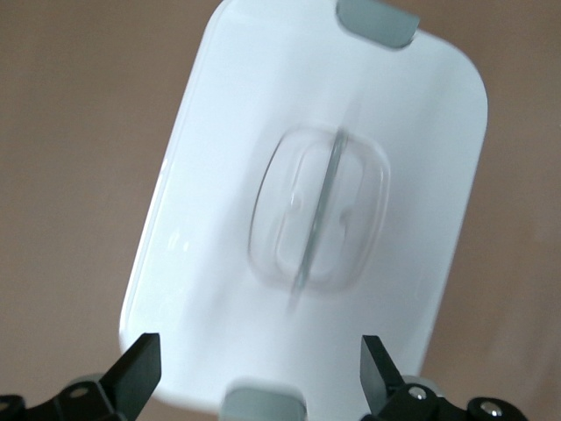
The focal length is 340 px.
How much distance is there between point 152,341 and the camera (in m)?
0.142

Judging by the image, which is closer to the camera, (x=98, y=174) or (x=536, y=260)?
(x=98, y=174)

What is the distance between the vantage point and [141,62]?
1.211ft

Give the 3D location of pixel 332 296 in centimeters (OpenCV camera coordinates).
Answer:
(3.9, 6.5, 26.9)

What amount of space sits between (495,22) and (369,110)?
0.298 metres

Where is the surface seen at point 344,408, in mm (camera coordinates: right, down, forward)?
(47, 151, 263)

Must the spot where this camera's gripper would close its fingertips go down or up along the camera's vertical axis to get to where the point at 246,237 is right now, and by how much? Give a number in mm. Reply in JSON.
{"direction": "up", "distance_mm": 45}

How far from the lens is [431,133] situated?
0.278 meters

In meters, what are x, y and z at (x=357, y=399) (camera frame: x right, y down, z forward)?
(0.058, 0.146, 0.266)

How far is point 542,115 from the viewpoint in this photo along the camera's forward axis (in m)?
0.446

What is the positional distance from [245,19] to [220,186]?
0.127m

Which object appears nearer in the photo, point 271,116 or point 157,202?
point 157,202

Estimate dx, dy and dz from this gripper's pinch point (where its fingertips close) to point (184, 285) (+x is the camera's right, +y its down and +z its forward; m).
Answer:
(-0.062, -0.010, 0.084)

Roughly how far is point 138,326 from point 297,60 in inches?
9.08

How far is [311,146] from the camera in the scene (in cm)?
27.2

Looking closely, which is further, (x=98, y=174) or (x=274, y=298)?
(x=98, y=174)

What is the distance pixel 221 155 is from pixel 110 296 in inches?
9.23

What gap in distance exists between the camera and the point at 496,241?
447 millimetres

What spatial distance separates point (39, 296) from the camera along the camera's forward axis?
367mm

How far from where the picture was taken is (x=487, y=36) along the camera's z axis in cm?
42.8

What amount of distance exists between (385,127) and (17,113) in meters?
0.374

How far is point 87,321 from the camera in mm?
374

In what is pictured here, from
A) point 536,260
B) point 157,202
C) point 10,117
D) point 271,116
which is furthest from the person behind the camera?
point 536,260

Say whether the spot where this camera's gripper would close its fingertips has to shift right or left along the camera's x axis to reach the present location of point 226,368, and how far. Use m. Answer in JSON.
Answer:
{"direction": "left", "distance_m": 0.032}

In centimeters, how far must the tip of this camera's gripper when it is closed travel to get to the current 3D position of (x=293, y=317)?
10.0

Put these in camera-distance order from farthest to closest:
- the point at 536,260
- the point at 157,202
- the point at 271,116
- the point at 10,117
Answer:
the point at 536,260, the point at 10,117, the point at 271,116, the point at 157,202

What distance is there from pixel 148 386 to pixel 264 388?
135 mm
